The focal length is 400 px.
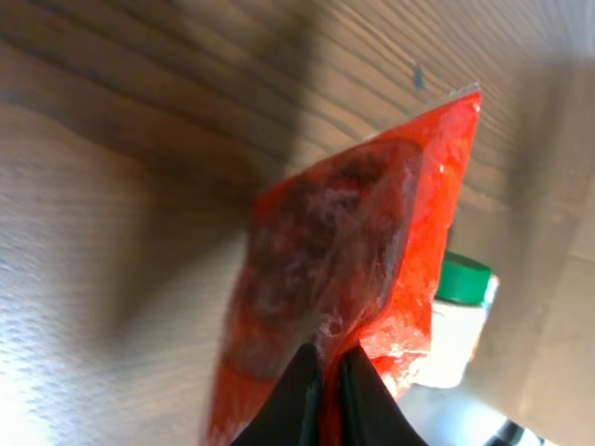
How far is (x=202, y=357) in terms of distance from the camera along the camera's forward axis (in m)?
0.194

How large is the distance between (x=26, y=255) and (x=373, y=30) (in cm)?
18.9

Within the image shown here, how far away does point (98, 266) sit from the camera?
148 mm

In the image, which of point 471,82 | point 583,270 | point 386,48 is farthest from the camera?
point 583,270

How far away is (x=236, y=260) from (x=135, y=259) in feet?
0.156

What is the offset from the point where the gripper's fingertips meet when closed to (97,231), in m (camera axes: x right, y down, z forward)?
(-0.075, -0.031, 0.049)

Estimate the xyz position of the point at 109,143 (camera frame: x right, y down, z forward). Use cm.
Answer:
(-6.2, -2.7, 13.9)

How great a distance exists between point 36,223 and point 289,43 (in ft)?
0.396

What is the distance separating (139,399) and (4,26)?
14.3cm

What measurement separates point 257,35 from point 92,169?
8.3 centimetres

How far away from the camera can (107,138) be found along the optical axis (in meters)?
0.138

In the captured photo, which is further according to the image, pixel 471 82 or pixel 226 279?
pixel 471 82

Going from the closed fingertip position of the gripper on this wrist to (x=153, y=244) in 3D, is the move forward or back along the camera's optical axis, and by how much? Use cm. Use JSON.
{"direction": "forward", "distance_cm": 6.5}

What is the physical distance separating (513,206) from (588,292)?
1.616 feet

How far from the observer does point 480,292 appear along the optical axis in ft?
0.850

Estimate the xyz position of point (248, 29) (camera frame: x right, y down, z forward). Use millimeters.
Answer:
(-19, -78, 162)

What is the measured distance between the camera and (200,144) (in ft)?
0.531

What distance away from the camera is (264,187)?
0.191m

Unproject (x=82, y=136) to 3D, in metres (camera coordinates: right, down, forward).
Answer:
(-0.068, -0.027, 0.133)

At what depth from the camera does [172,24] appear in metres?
0.142

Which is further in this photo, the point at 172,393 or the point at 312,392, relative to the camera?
the point at 172,393

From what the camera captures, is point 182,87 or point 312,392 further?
point 182,87

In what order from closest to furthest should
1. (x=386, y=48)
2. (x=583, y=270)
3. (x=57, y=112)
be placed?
(x=57, y=112)
(x=386, y=48)
(x=583, y=270)

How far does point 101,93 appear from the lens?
5.22 inches

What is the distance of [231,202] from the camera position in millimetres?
181

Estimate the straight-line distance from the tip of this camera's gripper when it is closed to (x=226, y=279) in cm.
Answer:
10.3

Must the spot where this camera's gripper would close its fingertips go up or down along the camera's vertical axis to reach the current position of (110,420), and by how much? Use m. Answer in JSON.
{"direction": "down", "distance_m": 0.047}
